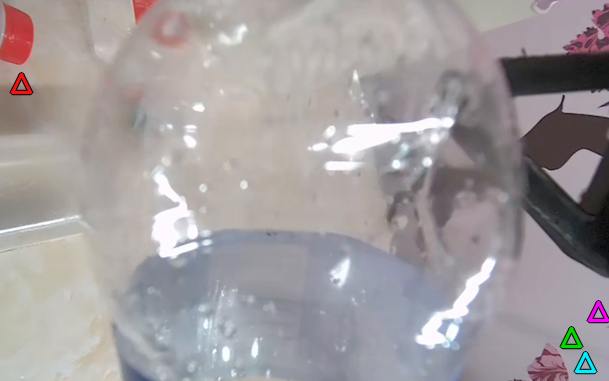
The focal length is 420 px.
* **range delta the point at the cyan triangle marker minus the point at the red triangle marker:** 320 millimeters
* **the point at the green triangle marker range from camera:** 591 millimeters
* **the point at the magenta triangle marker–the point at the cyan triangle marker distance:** 76 millimeters
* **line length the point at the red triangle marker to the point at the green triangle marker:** 690 millimeters
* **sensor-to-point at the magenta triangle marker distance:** 567 millimeters
